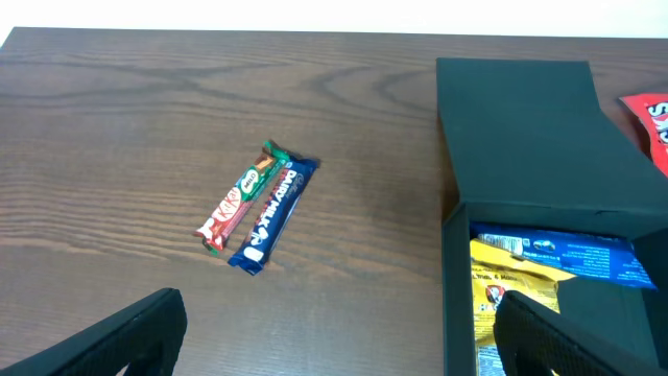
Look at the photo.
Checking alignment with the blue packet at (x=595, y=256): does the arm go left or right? Right
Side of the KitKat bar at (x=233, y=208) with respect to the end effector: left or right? Left
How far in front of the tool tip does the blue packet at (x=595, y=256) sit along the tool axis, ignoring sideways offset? Approx. 185 millimeters
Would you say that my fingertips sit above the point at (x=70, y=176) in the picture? No
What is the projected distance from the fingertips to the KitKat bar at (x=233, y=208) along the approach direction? Approx. 262 millimeters
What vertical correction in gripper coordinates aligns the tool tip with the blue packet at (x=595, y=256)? 124 millimeters down
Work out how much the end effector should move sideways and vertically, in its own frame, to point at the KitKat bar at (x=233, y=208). 116 millimeters left and 116 millimeters down
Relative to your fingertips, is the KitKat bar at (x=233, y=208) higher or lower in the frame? Higher
